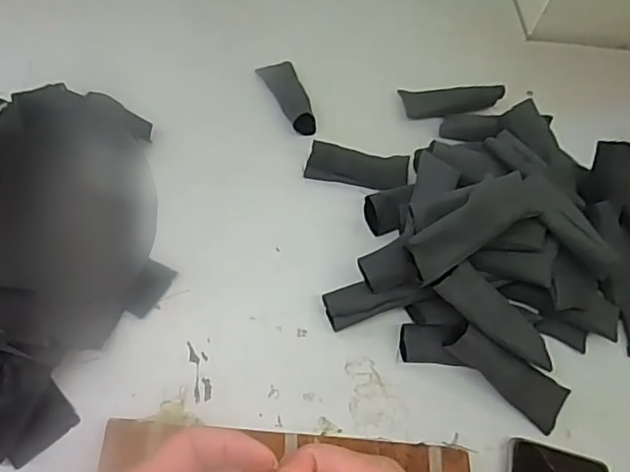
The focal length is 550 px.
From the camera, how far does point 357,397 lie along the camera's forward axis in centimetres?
44.6

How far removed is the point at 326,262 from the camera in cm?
51.2

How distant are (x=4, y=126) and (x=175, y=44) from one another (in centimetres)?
22.7

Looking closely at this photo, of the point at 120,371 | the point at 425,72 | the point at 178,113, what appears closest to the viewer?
the point at 120,371

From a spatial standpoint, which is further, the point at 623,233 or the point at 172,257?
the point at 623,233

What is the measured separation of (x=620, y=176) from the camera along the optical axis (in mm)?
536

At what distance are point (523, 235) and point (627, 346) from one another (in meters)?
0.15

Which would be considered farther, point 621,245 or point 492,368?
point 621,245

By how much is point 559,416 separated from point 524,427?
0.04 meters

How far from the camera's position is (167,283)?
1.538 feet

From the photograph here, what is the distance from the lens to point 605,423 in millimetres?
460

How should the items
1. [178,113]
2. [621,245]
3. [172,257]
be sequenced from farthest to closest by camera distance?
1. [178,113]
2. [621,245]
3. [172,257]

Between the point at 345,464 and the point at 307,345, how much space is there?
214 millimetres

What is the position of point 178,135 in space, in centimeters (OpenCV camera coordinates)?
(-14.5, -10.5, 57.0)

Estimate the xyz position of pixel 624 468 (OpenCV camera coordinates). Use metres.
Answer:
(0.232, 0.177, 0.437)

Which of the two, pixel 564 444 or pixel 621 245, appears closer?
pixel 564 444

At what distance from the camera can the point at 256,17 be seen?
2.273 feet

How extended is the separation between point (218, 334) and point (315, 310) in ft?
0.29

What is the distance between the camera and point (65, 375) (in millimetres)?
403

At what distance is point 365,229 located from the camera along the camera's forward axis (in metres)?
0.54

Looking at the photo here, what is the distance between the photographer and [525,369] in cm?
44.9

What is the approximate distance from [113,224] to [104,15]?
334 mm

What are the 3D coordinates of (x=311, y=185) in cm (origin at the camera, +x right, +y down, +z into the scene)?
(-0.5, -5.0, 56.1)
